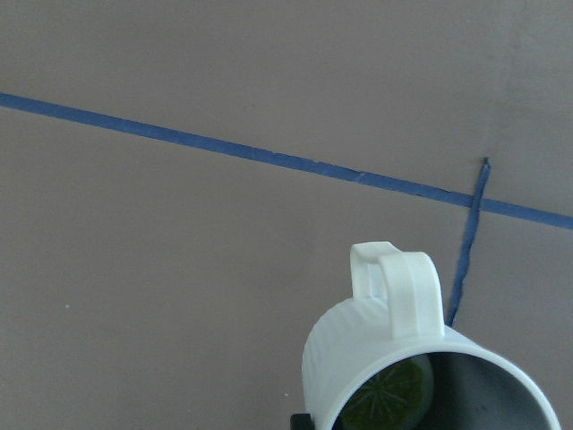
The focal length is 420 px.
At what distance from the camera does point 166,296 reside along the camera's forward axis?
0.317 meters

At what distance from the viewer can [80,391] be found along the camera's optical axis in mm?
312

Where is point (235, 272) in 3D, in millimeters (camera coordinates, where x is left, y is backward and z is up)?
(40, -320, -43)

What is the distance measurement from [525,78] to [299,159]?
0.644 ft

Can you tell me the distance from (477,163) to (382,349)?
0.758 ft

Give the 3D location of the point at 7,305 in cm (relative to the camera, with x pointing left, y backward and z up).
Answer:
(20.8, -30.8, -6.6)

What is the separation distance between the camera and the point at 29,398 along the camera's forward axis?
1.014ft

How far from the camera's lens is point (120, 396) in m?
0.314

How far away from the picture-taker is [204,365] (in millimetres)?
318

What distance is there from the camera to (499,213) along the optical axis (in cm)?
33.5

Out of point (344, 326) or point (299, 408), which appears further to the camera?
point (299, 408)

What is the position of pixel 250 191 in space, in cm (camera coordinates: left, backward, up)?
(2.8, -32.2, 2.0)

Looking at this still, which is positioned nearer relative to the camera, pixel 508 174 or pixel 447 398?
pixel 447 398

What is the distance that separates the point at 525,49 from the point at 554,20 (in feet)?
0.119

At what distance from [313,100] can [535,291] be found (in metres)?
0.236

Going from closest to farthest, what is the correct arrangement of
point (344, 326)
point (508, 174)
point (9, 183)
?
point (344, 326), point (9, 183), point (508, 174)

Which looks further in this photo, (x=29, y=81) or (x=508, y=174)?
(x=508, y=174)

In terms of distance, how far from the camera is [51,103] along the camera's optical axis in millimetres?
312

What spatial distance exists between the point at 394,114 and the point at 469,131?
0.063 m

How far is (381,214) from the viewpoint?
0.328 m

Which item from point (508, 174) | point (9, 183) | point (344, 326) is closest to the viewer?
point (344, 326)

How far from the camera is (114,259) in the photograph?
0.314 m

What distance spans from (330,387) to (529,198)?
0.874 feet
